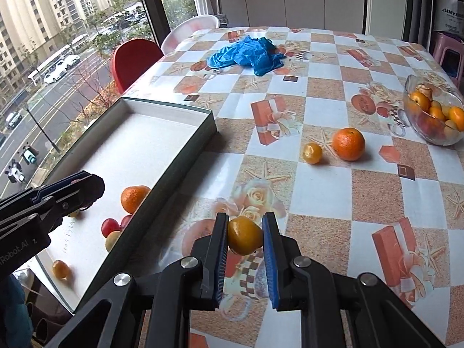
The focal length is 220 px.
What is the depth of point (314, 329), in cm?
4.6
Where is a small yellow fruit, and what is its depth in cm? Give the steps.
Pixel: (312, 153)
Opposite edges: (312, 141), (312, 164)
Size in the image = 164 - 141 = 23 px
True size ≈ 2.5 cm
Distance from the camera = focal length · true size / size in the image = 220 · 2.5 / 23 = 23.9 cm
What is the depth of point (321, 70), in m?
0.374
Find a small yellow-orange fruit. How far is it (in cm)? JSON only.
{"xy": [244, 236], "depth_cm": 10.6}
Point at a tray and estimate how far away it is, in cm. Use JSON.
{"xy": [177, 166], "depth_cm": 23.7}
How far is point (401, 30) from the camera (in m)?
0.992
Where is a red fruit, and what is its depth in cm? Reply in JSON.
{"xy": [109, 226], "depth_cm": 20.1}
